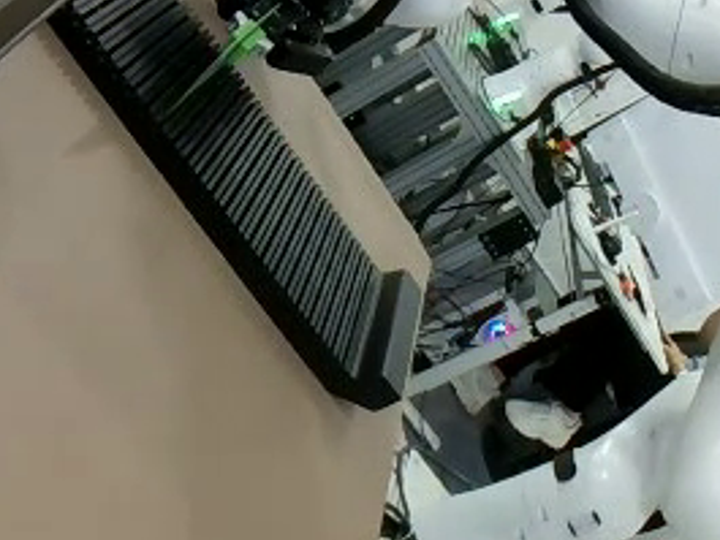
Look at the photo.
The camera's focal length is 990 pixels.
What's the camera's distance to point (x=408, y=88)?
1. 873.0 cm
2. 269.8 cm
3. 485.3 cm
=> 2.
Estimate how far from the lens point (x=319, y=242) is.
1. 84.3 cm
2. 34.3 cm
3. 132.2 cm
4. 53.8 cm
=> 1.
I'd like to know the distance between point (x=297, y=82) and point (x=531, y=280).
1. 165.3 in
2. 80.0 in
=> 2.
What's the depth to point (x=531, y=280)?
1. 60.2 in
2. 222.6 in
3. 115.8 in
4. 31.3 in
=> 3.
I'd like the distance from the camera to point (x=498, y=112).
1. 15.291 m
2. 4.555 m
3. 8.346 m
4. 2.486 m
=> 4.
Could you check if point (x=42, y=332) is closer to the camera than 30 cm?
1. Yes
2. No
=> 2.
